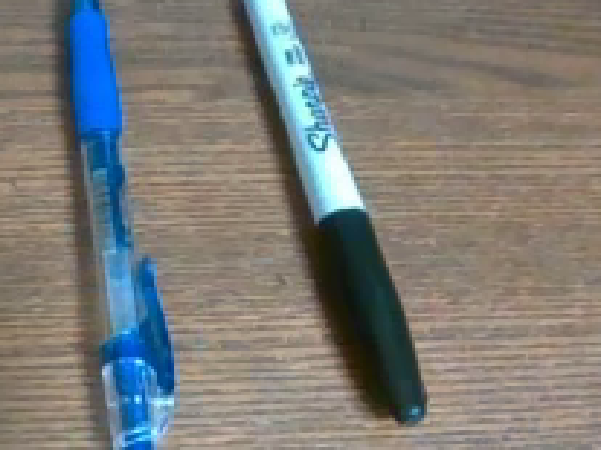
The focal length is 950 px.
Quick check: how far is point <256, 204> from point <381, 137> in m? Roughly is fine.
0.04 meters
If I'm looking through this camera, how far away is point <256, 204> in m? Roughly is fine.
0.24 meters
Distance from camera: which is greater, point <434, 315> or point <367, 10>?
point <367, 10>
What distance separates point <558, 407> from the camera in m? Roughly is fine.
0.24 meters
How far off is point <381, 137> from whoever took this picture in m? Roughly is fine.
0.27 meters
